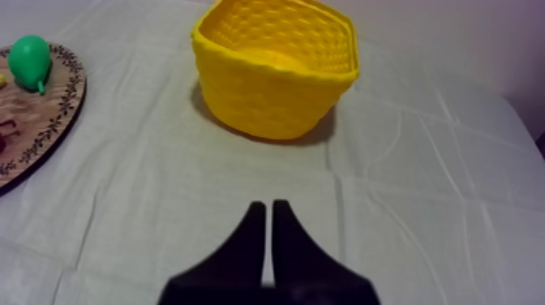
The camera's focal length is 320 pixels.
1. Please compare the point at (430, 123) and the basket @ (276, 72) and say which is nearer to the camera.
The basket @ (276, 72), by the look of it.
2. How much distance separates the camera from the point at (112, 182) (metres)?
Estimated at 0.276 metres.
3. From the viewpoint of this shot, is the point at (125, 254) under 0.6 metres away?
Yep
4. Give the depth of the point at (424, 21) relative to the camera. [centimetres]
The camera is 57.7 centimetres from the point at (424, 21).
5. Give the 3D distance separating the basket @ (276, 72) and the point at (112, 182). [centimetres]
roughly 19.0 centimetres
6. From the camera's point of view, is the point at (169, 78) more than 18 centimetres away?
Yep
